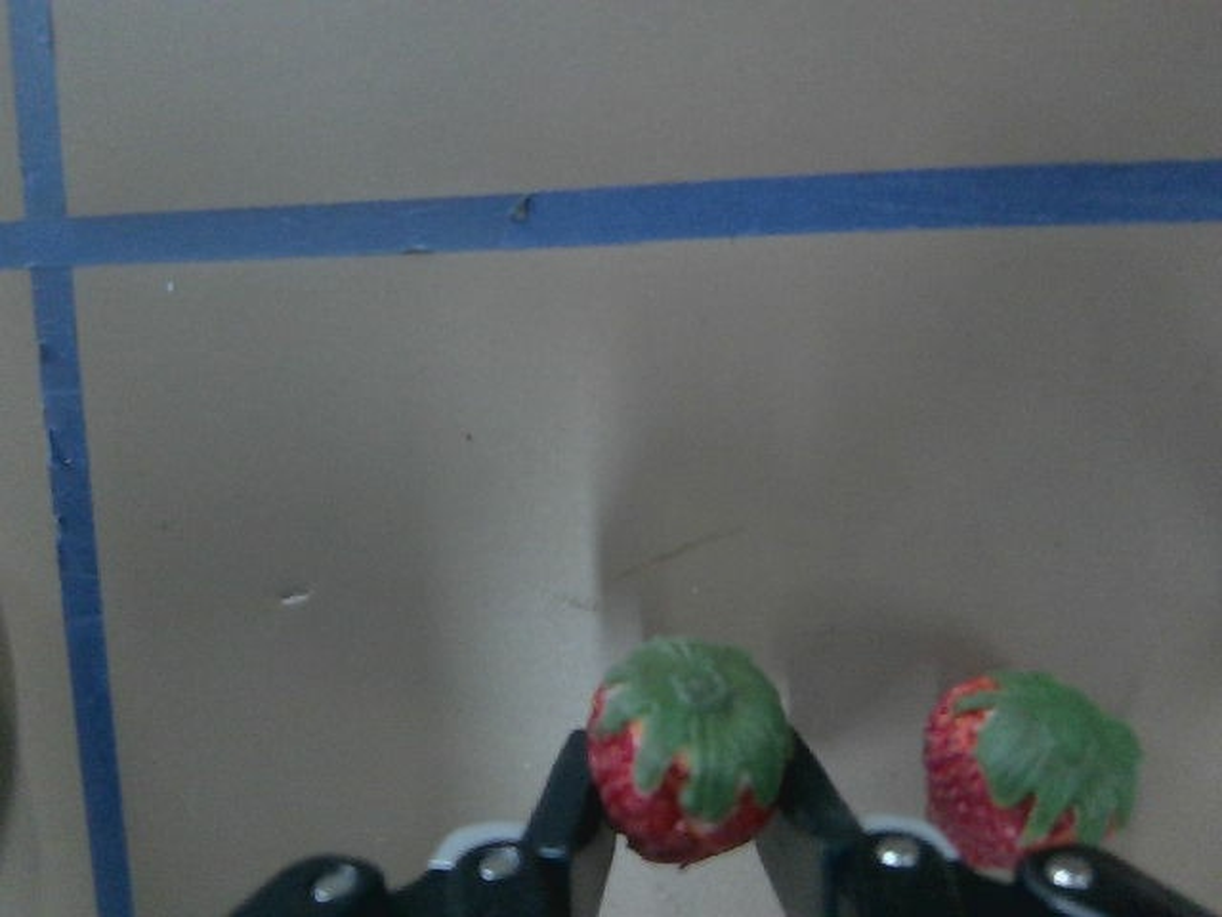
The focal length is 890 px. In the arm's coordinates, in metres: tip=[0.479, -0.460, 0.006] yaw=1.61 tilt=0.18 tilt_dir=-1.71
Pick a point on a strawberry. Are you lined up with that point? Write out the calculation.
Strawberry: pixel (686, 755)
Spot straight below the gripper: (681, 780)
Gap right in the image ≈ 0.005 m
Gap up in the image ≈ 0.018 m
Image right, in the arm's axes = (cos(yaw), sin(yaw)) = (cos(1.61), sin(1.61)) = (-0.039, 0.999)
Image up, in the arm's axes = (-sin(yaw), cos(yaw)) = (-0.999, -0.039)
Move = gap right · image right + gap up · image up = 0.005 · (-0.039, 0.999) + 0.018 · (-0.999, -0.039) = (-0.018, 0.004) m
Goal = tip + move = (0.479, -0.460) + (-0.018, 0.004) = (0.461, -0.456) m
Distance to move = √((-0.018)² + 0.004²) = 0.018 m
Lined up (within 0.02 m)? 0.018 < 0.02, so yes
